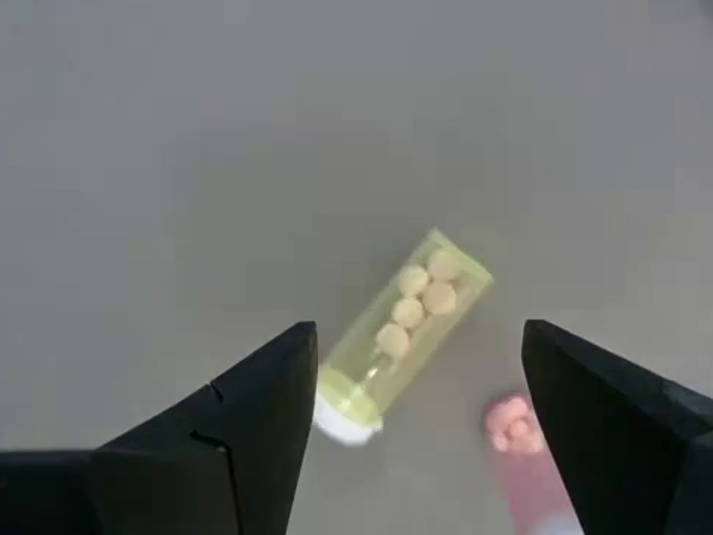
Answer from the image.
To line up with the pink bottle at column 523, row 446, the gripper must shift right.
For the fingers to line up with the yellow-green bottle at column 392, row 338, the hand should shift 0.009 m left.
The along-axis distance from the fingertips to the pink bottle at column 523, row 446 works out to 0.032 m.
Looking down the gripper's axis, the fingertips are behind the yellow-green bottle at column 392, row 338 by 0.032 m.
